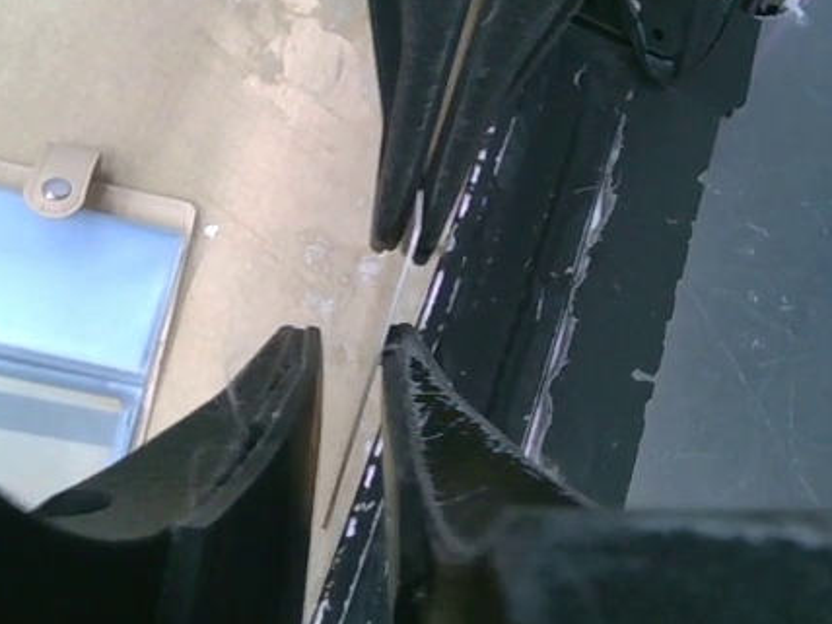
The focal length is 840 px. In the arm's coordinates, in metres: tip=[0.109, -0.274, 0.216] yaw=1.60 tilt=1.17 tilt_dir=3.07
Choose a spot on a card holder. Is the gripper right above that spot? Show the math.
Card holder: at (28, 312)
Spot straight below the gripper: (256, 420)
Gap right in the picture ≈ -0.091 m
Gap up in the picture ≈ 0.039 m
Picture right, in the arm's axes = (cos(yaw), sin(yaw)) = (cos(1.60), sin(1.60)) = (-0.029, 1.000)
Picture up, in the arm's axes = (-sin(yaw), cos(yaw)) = (-1.000, -0.029)
Move = gap right * picture right + gap up * picture up = -0.091 * (-0.029, 1.000) + 0.039 * (-1.000, -0.029) = (-0.036, -0.092) m
New position = tip + move = (0.109, -0.274) + (-0.036, -0.092) = (0.073, -0.366) m
Distance to move = sqrt((-0.036)^2 + (-0.092)^2) = 0.099 m
Lined up (within 0.02 m)? 0.099 >= 0.02, so no
